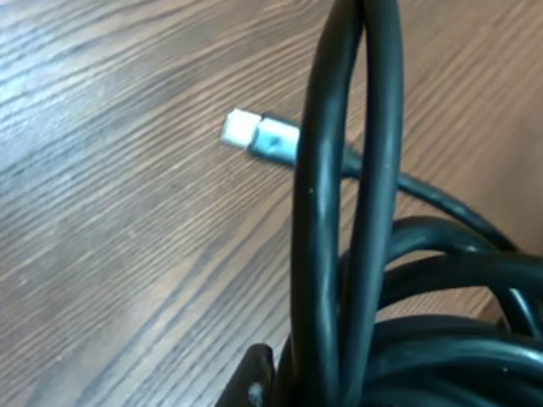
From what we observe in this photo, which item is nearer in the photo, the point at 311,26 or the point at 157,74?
the point at 157,74

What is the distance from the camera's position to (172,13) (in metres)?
0.291

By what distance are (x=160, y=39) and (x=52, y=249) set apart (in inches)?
4.86

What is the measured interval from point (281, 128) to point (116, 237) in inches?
4.49

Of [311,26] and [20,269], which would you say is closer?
[20,269]

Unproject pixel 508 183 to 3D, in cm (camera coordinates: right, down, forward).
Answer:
(19.9, -1.7, 42.0)

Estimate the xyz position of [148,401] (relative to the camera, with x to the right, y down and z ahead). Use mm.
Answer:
(-64, 104, 282)

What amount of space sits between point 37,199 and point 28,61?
66 millimetres

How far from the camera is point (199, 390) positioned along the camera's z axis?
0.295m

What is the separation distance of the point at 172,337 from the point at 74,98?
134 mm

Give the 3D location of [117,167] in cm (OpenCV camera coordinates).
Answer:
(-7.9, -1.9, 27.7)

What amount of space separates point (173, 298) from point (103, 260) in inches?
1.68

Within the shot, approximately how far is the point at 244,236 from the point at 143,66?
109 millimetres

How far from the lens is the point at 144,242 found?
11.14 inches

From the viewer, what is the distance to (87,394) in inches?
10.59

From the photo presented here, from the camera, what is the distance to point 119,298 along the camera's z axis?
0.277 m

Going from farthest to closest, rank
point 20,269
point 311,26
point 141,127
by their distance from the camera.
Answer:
point 311,26
point 141,127
point 20,269

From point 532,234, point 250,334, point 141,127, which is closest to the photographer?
point 141,127

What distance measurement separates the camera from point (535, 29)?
1.448 feet

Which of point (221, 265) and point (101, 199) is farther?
point (221, 265)

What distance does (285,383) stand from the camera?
76 mm

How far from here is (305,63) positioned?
0.330 meters

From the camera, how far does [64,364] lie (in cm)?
26.4
